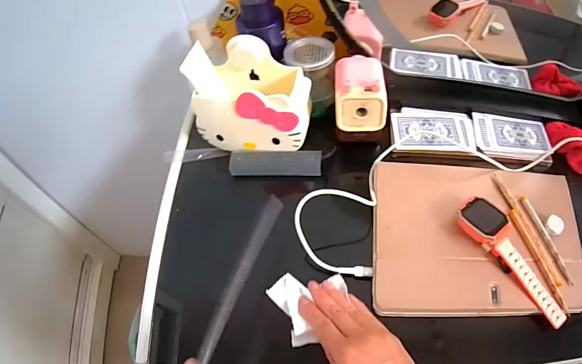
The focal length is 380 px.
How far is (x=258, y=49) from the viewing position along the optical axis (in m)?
0.383

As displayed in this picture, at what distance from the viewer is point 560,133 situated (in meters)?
0.411

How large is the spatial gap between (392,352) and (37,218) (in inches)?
43.14

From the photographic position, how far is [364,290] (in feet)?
1.183

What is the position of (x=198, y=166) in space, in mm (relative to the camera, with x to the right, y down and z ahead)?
(-119, -21, 482)

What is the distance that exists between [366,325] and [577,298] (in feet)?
0.772

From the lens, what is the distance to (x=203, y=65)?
0.407 m

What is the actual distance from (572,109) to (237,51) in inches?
18.04

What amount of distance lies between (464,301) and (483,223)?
0.081 meters

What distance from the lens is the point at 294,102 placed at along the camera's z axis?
38.8cm

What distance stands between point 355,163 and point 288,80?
139 mm

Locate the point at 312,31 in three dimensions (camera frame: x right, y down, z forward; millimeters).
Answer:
(23, -199, 475)

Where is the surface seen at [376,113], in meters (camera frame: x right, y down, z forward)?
(0.090, -0.075, 0.399)

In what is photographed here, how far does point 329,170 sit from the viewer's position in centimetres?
56.3

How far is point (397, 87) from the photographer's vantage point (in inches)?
18.56

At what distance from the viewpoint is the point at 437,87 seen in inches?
18.41

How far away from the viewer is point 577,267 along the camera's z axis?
324 millimetres

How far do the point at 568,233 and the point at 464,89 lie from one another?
0.761 ft
